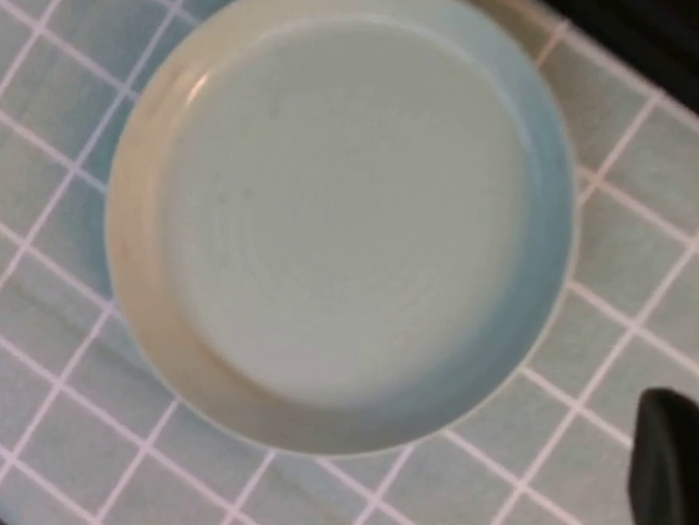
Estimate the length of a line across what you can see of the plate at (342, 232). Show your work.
Real size ≈ 20.4 cm
Edge pixels: (107, 213), (573, 213)
Size in the image = 573 - 107 = 466 px
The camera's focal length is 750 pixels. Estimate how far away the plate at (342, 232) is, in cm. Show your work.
Distance = focal length · real size / size in the image = 750 · 20.4 / 466 = 32.8 cm
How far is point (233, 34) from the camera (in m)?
0.333
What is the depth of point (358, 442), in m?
0.324
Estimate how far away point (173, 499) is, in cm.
34.6
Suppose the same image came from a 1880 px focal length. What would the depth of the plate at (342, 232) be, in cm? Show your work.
Distance = focal length · real size / size in the image = 1880 · 20.4 / 466 = 82.3 cm
